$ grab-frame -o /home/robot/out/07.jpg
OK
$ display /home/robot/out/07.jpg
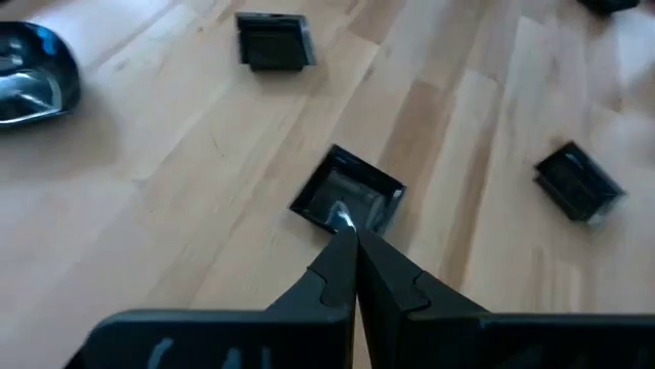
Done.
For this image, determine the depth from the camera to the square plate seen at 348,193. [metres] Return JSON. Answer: {"estimate_m": 0.237}
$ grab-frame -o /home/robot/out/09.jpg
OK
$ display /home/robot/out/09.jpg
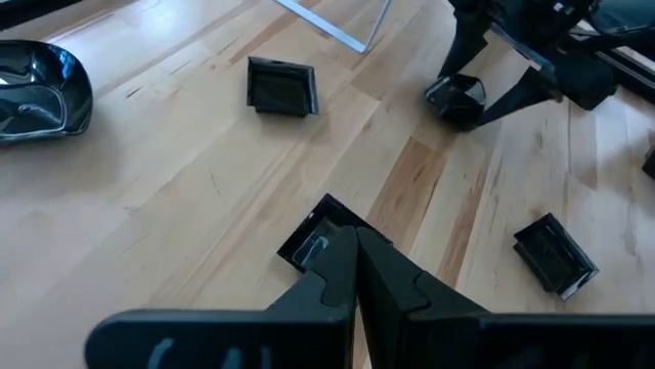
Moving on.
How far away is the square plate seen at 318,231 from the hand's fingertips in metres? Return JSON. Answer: {"estimate_m": 0.133}
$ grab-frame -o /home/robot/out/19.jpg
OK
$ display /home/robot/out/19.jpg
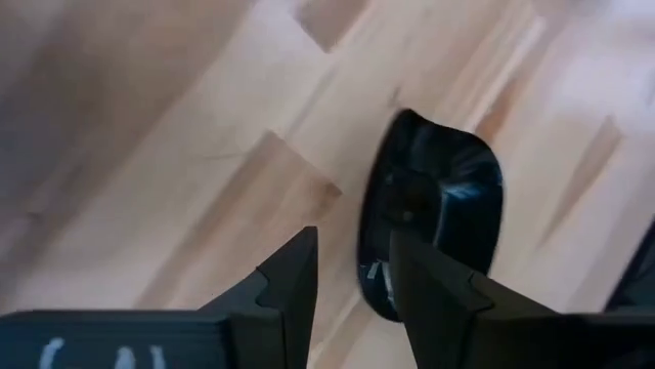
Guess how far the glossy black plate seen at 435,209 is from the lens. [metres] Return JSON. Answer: {"estimate_m": 0.157}
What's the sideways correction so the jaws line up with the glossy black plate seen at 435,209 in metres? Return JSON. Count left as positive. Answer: {"left_m": -0.040}
